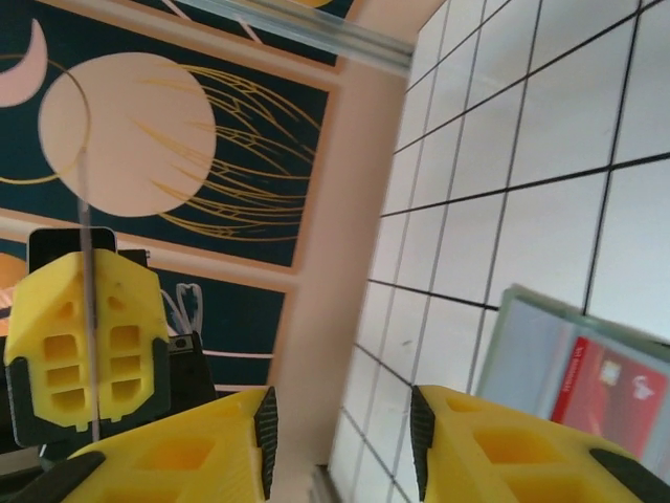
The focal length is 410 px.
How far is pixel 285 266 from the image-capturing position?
689 mm

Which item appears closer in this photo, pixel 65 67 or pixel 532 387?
pixel 532 387

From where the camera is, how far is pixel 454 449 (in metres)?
0.06

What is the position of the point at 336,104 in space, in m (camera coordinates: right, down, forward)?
(0.003, -0.260, 0.708)

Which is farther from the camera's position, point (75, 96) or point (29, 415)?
point (75, 96)

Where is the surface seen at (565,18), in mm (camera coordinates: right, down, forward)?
(180, -185, 319)

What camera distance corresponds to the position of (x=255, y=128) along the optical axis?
67.8cm

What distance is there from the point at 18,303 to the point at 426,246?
0.40 meters

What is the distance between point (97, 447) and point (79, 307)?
3.55 inches

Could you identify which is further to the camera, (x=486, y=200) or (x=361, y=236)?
(x=361, y=236)

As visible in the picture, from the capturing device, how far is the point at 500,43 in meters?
0.41

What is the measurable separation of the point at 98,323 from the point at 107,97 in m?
0.61

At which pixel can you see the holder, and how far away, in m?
(534, 350), 0.269 m

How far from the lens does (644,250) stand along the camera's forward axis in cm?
22.1

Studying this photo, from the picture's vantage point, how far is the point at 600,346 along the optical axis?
22.2 cm

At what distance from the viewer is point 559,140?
299 mm

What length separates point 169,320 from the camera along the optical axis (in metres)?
0.65

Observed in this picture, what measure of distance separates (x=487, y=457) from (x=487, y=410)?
0.035 ft
